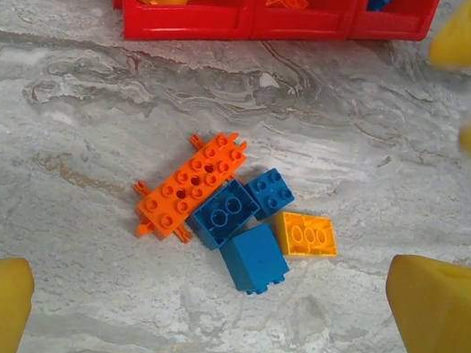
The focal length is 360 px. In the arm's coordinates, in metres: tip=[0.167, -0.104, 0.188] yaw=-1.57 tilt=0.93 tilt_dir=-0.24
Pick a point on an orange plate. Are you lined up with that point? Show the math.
Orange plate: pixel (190, 186)
Spot straight below the gripper: (128, 300)
Offset right in the image ~ 0.037 m
Offset up in the image ~ 0.081 m
Image right, in the arm's axes = (cos(yaw), sin(yaw)) = (cos(-1.57), sin(-1.57)) = (0.001, -1.000)
Image up, in the arm's axes = (-sin(yaw), cos(yaw)) = (1.000, 0.001)
Move = offset right * image right + offset up * image up = 0.037 * (0.001, -1.000) + 0.081 * (1.000, 0.001) = (0.081, -0.037) m
Target = tip + move = (0.167, -0.104) + (0.081, -0.037) = (0.248, -0.141) m
Length of the move = sqrt(0.081**2 + (-0.037)**2) = 0.089 m
Lined up (within 0.02 m)? 0.089 >= 0.02, so no
